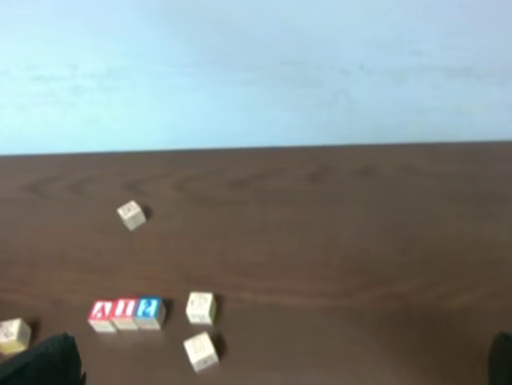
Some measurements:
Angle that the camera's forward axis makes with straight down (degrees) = 47
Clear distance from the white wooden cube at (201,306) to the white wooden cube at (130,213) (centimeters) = 19
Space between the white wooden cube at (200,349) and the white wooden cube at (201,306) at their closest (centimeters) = 3
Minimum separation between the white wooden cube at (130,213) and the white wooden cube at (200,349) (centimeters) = 25
